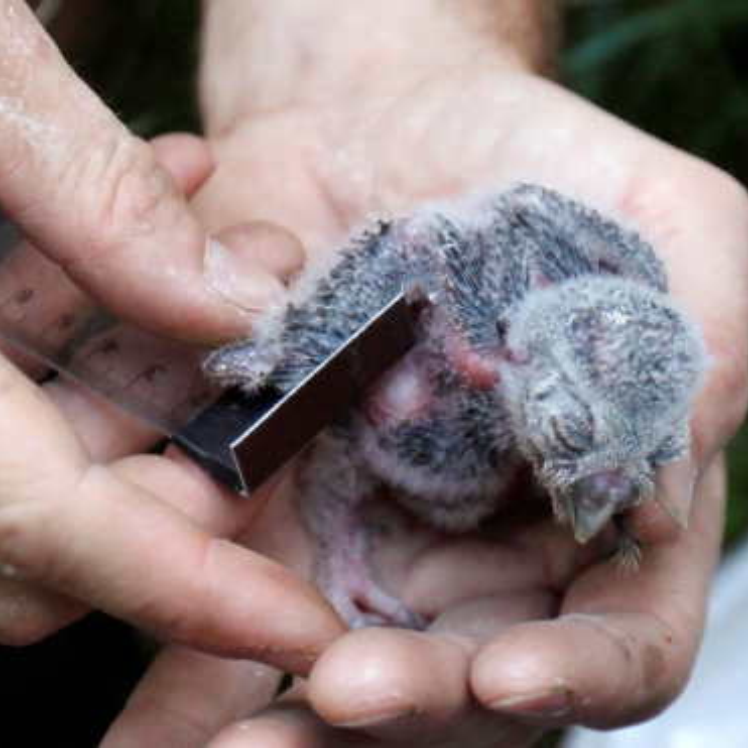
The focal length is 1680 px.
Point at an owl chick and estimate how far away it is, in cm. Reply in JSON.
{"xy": [484, 376], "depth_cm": 30.3}
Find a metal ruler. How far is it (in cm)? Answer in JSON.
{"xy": [142, 355], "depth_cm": 30.5}
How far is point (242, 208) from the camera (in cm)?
35.7
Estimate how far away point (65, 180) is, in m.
0.269
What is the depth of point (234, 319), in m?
0.287
